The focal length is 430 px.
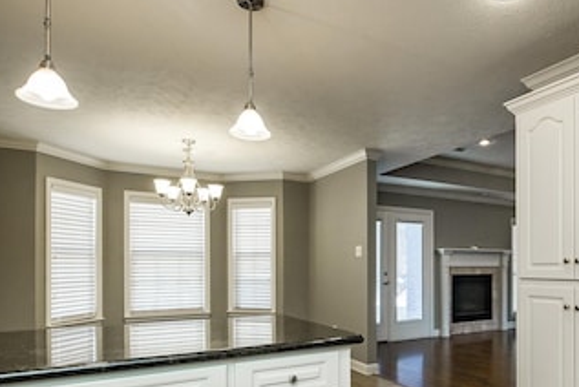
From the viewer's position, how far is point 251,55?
8.96ft

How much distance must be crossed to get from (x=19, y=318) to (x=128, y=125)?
222cm

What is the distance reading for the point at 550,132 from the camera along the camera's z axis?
226 centimetres

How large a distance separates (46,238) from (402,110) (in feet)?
12.8

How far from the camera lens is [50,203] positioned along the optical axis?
5.15 metres

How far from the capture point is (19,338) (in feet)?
6.37

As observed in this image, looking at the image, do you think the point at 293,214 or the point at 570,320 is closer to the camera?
the point at 570,320

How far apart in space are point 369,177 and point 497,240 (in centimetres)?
398

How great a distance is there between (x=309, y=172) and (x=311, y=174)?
47mm

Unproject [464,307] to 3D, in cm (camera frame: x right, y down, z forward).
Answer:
(309, 199, 680)

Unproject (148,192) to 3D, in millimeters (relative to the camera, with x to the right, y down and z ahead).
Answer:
(-1708, 60, 6131)

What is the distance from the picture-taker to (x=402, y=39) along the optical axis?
2.47 meters

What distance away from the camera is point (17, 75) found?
3418 mm

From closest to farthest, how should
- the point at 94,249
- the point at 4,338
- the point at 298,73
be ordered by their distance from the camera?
the point at 4,338 < the point at 298,73 < the point at 94,249

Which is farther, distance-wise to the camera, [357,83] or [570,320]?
[357,83]

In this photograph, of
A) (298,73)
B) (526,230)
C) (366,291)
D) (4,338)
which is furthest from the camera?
(366,291)

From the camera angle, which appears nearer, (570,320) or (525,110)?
(570,320)

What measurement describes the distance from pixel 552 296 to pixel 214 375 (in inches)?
72.5

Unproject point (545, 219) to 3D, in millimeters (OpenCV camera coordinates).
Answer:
(1483, 148, 2225)

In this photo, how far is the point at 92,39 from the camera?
2801 millimetres

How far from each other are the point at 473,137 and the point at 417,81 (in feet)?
4.94

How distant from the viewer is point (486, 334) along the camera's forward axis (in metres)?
6.48

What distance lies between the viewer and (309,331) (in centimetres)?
191
